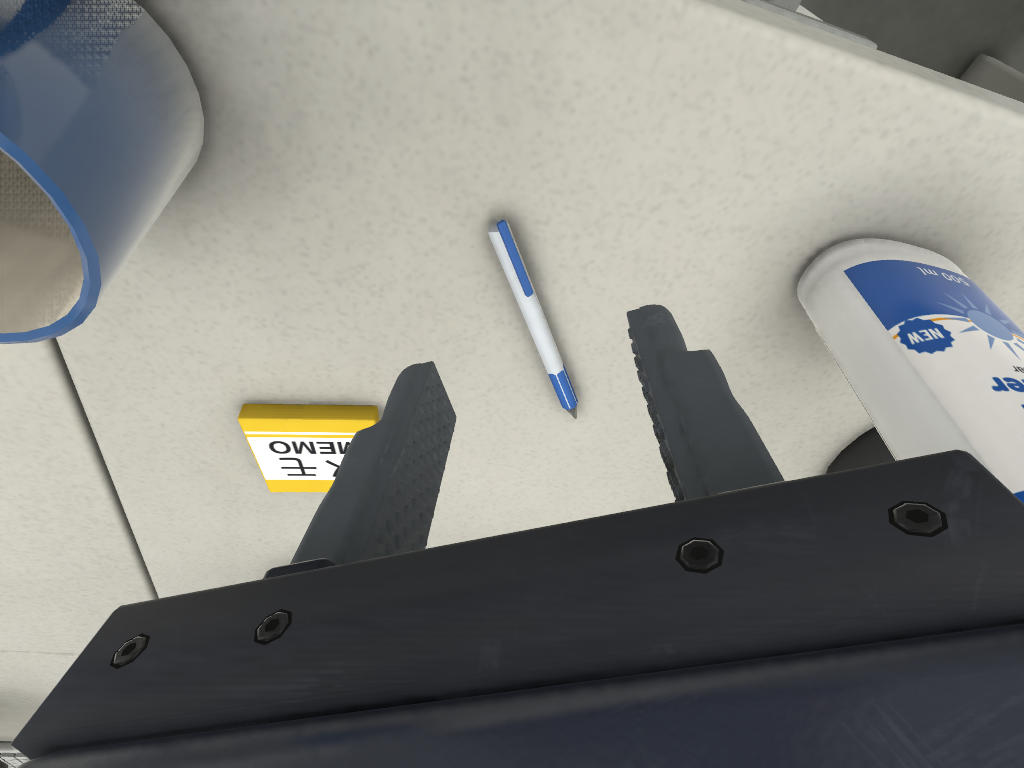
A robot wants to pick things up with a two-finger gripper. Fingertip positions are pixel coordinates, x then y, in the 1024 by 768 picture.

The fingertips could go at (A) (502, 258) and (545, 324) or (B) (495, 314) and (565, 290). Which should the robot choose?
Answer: B

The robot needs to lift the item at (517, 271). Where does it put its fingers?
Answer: [[510, 338], [571, 321]]

